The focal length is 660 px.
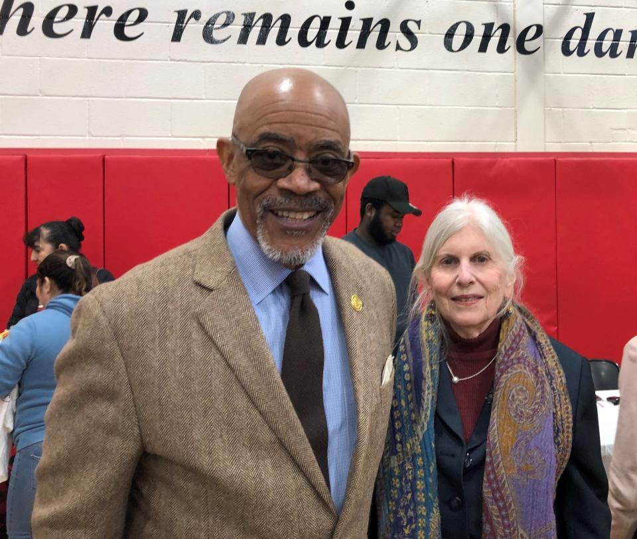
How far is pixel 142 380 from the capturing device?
107 cm

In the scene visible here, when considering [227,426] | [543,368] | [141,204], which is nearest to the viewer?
[227,426]

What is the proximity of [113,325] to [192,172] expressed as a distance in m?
3.25

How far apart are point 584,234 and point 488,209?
137 inches

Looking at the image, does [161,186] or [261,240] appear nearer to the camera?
[261,240]

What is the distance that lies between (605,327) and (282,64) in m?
2.97

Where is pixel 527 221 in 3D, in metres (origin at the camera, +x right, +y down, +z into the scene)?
(1.48, -0.34, 4.62)

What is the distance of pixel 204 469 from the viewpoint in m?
1.05

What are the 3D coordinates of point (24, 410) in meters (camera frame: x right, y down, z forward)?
(-1.20, 0.58, 2.68)

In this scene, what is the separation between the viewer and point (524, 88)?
4832mm

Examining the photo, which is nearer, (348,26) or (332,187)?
(332,187)

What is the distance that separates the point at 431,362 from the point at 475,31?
12.8 ft

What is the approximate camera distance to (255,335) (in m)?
1.11

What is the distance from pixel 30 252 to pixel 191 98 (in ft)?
4.74

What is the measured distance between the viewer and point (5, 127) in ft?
13.9

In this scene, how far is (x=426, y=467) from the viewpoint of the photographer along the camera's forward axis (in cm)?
137

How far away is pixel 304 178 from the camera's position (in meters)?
1.14

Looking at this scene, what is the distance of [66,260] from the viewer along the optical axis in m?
2.79

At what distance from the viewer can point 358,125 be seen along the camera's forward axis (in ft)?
15.2

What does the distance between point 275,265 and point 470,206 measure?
55cm

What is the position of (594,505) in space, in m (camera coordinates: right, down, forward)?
(0.57, 0.49, 1.37)

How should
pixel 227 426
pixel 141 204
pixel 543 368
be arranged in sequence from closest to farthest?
pixel 227 426, pixel 543 368, pixel 141 204

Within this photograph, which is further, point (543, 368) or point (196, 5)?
point (196, 5)
